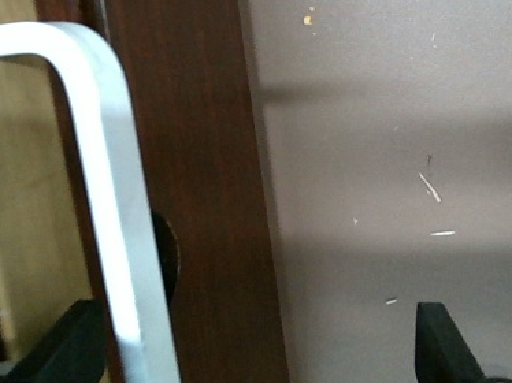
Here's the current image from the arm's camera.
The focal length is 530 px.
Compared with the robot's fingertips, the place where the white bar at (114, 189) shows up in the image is higher.
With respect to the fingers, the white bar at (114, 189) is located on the left.
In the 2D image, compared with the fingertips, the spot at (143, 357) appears lower.
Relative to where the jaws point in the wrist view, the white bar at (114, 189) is 2 inches up.
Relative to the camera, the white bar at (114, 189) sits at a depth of 5 inches.
